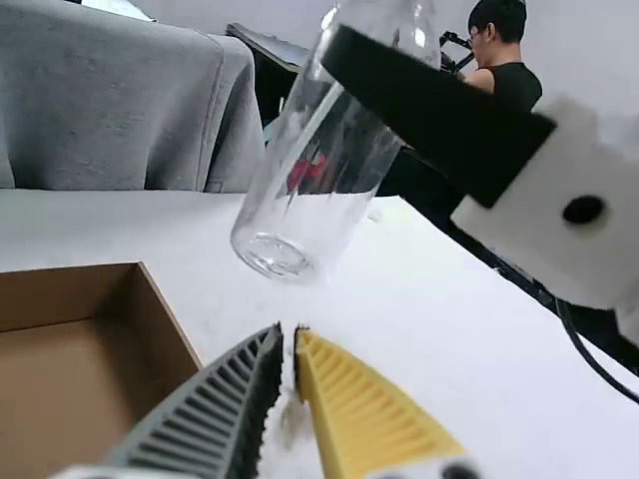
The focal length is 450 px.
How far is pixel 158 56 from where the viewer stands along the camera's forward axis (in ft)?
1.445

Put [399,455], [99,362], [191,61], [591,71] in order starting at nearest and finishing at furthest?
[399,455] < [99,362] < [191,61] < [591,71]

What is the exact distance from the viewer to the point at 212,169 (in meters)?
0.532

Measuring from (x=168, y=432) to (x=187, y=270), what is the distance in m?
0.305

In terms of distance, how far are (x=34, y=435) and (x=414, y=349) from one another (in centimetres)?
30.4

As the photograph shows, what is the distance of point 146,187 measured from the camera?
47.7 cm

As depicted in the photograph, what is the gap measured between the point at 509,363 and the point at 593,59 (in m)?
2.017

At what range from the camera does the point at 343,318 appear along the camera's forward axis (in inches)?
16.31

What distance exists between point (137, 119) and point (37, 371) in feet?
0.910

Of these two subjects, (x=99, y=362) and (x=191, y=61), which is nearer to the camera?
(x=99, y=362)

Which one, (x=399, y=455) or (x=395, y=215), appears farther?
(x=395, y=215)

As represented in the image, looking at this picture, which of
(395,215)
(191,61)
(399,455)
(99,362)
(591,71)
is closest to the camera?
(399,455)

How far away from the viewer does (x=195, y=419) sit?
90 millimetres

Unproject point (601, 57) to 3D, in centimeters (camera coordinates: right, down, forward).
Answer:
(124.6, -77.0, 193.7)

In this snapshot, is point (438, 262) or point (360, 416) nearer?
point (360, 416)

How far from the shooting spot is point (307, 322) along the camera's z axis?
15.38 inches

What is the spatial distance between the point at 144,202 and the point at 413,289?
11.65 inches

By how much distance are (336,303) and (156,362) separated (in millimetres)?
183

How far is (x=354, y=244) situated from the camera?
0.525m

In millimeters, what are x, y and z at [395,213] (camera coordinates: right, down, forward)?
(121, -34, 640)

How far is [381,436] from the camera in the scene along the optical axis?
3.49 inches

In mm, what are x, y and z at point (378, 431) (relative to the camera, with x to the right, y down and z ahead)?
(13, 39, 90)

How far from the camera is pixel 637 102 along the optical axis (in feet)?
6.131
